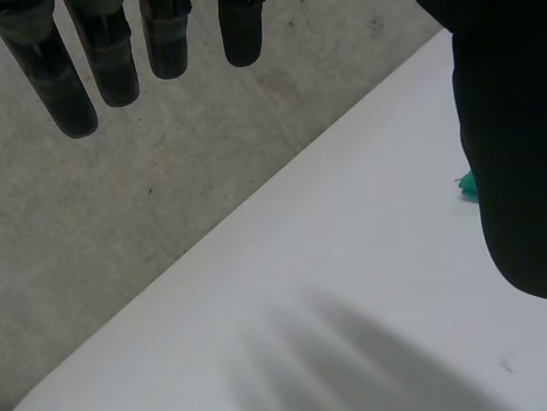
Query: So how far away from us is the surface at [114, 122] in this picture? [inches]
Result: about 24.3 in
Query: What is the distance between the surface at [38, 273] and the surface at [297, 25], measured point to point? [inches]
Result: about 19.8 in
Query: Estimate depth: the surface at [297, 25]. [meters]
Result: about 0.686 m
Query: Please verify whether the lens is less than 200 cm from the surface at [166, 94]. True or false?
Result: true
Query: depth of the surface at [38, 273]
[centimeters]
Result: about 60.3 cm
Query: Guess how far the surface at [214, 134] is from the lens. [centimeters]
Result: about 66.2 cm
